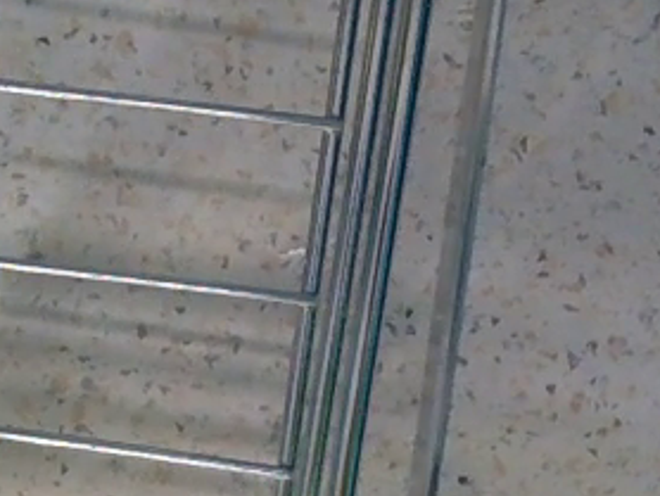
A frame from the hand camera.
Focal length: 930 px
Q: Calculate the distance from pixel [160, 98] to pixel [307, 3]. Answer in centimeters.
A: 3.4
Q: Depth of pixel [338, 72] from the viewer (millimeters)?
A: 185
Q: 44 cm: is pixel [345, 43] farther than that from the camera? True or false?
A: False
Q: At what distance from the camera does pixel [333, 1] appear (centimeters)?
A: 18.5
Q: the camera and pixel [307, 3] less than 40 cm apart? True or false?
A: True
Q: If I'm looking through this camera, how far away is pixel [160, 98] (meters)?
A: 0.187
